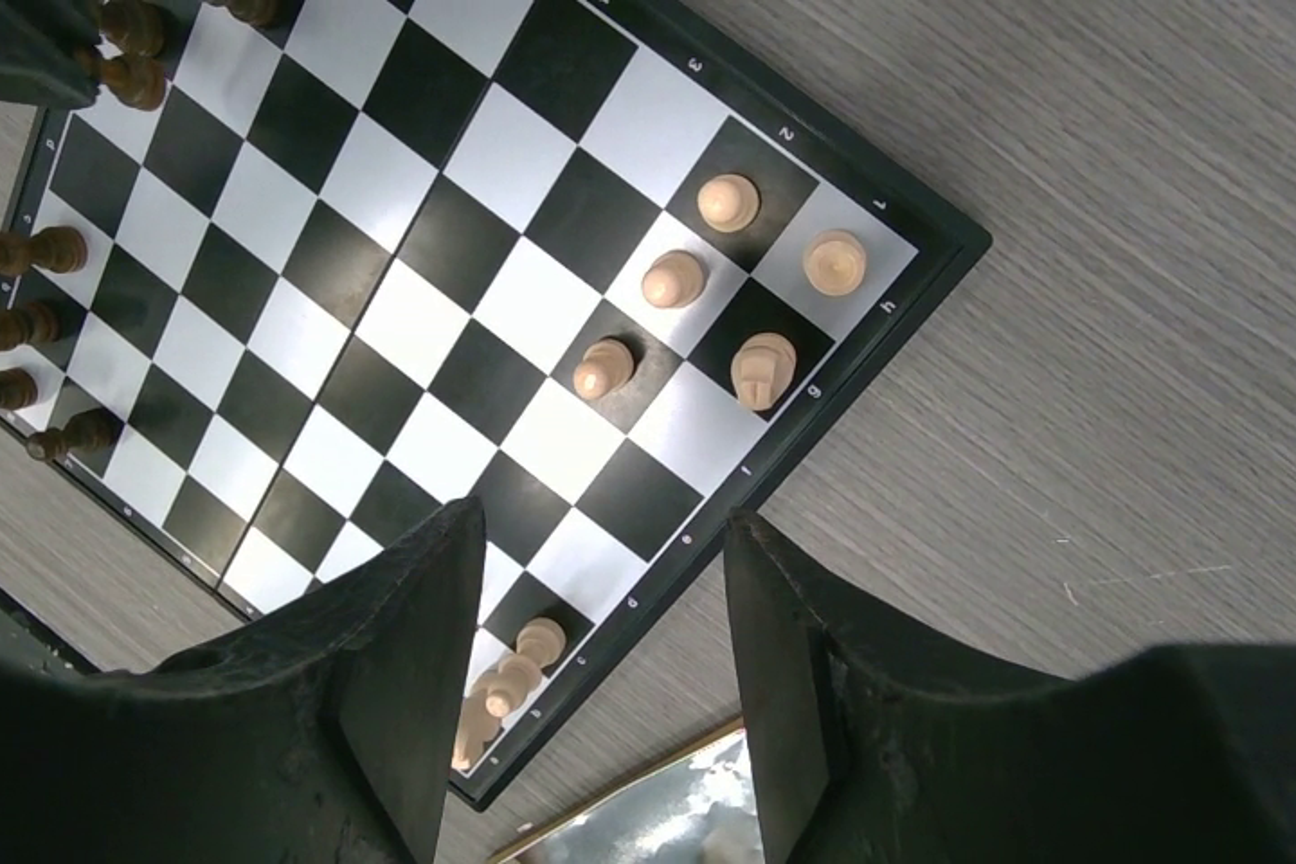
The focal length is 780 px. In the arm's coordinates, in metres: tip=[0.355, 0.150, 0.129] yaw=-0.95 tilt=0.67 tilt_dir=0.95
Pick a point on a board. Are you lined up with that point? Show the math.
Board: at (378, 220)
Spot straight below the gripper: (684, 411)
Gap right in the image ≈ -0.101 m
Gap up in the image ≈ 0.057 m
Image right, in the arm's axes = (cos(yaw), sin(yaw)) = (cos(-0.95), sin(-0.95)) = (0.582, -0.813)
Image up, in the arm's axes = (-sin(yaw), cos(yaw)) = (0.813, 0.582)
Move = gap right × image right + gap up × image up = -0.101 × (0.582, -0.813) + 0.057 × (0.813, 0.582) = (-0.012, 0.115) m
Goal = tip + move = (0.355, 0.150) + (-0.012, 0.115) = (0.343, 0.265) m
Distance to move = √((-0.012)² + 0.115²) = 0.116 m
Lined up (within 0.02 m)? 0.116 ≥ 0.02, so no
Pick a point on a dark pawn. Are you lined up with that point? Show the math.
Dark pawn: at (8, 391)
Spot straight below the gripper: (684, 411)
Gap right in the image ≈ -0.268 m
Gap up in the image ≈ -0.006 m (measured parallel to the ground, though from here the point appears above the landing spot)
Image right, in the arm's axes = (cos(yaw), sin(yaw)) = (cos(-0.95), sin(-0.95)) = (0.582, -0.813)
Image up, in the arm's axes = (-sin(yaw), cos(yaw)) = (0.813, 0.582)
Move = gap right × image right + gap up × image up = -0.268 × (0.582, -0.813) + (-0.006) × (0.813, 0.582) = (-0.161, 0.214) m
Goal = tip + move = (0.355, 0.150) + (-0.161, 0.214) = (0.194, 0.364) m
Distance to move = √((-0.161)² + 0.214²) = 0.268 m
Lined up (within 0.02 m)? 0.268 ≥ 0.02, so no
